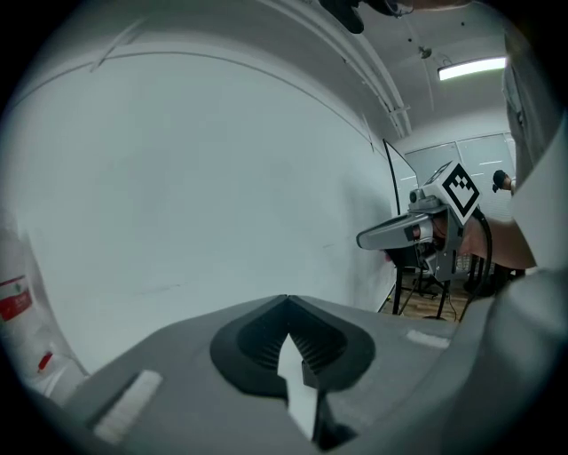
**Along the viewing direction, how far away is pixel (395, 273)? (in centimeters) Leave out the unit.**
161.5

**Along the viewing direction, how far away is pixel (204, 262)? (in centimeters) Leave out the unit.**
37.8

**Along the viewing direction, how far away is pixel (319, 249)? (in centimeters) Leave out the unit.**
66.5

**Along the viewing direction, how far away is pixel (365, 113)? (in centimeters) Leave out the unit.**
148.1

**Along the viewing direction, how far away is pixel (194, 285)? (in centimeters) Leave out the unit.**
35.4

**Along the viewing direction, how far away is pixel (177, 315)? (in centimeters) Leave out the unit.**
30.8

